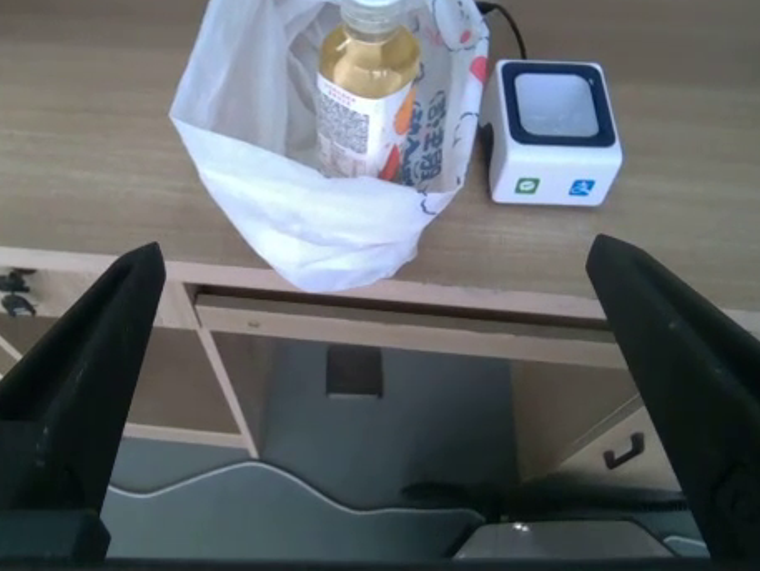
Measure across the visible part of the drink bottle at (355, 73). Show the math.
Real size ≈ 6.7 cm
Opposite edges: (319, 71), (418, 79)
Size in the image = √((418 − 319)² + (79 − 71)²) = 99 px
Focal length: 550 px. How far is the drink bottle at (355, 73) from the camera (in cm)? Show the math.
Depth = focal length × real size / size in the image = 550 × 6.7 / 99 = 37.2 cm
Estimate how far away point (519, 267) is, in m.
0.436
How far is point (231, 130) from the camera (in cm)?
42.8
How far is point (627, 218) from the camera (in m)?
0.467
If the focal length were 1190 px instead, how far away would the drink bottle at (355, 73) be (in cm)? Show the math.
Depth = focal length × real size / size in the image = 1190 × 6.7 / 99 = 80.5 cm
